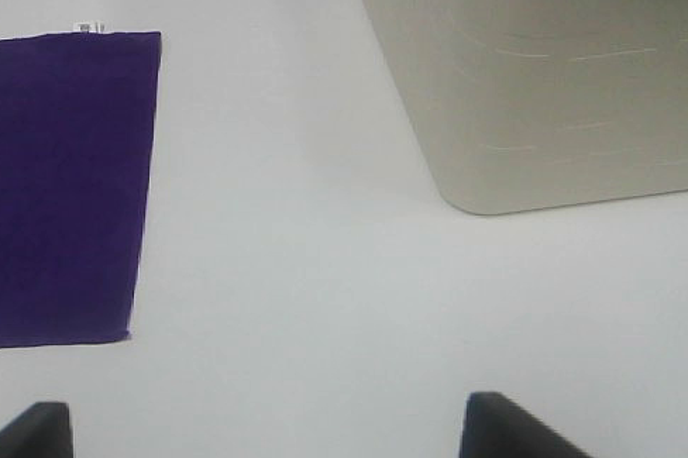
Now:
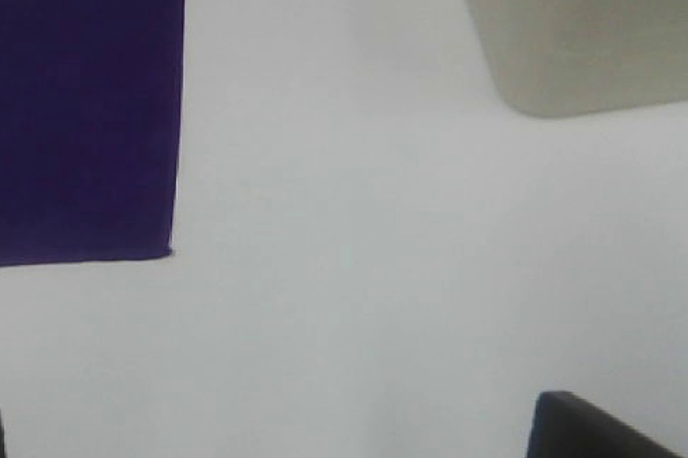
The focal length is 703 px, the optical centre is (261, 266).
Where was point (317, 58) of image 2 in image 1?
[273, 168]
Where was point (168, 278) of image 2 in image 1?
[124, 359]
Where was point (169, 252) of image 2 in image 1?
[126, 336]
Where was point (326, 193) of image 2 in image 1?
[281, 280]
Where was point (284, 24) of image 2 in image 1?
[242, 142]
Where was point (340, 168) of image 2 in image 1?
[294, 259]
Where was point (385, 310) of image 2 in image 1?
[340, 385]
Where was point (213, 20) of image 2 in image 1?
[178, 138]
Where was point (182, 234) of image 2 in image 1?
[140, 319]
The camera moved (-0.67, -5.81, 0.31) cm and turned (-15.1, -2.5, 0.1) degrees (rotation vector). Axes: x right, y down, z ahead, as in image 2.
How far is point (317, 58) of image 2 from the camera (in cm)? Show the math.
In image 1: (273, 168)
Lens distortion: small
Without the rotation = (273, 168) rotated by (15.1, 2.5, -0.1) degrees = (306, -33)
Parallax in y = -33 - 58 = -91 px
Pixels from centre = -33 - 266 = -299 px
Depth = (focal length * move down - pixels from centre * move ahead) / parallax = (703 * (-5.81) - (-299) * 0.31) / (-91) = (-4084.43 - (-92.69)) / (-91) = -3991.74 / (-91) = 43.9 cm
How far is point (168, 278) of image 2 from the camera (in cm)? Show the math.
In image 1: (124, 359)
Lens distortion: small
Without the rotation = (124, 359) rotated by (15.1, 2.5, -0.1) degrees = (156, 173)
Parallax in y = 173 - 278 = -105 px
Pixels from centre = 173 - 266 = -93 px
Depth = (focal length * move down - pixels from centre * move ahead) / parallax = (703 * (-5.81) - (-93) * 0.31) / (-105) = (-4084.43 - (-28.83)) / (-105) = -4055.6 / (-105) = 38.6 cm
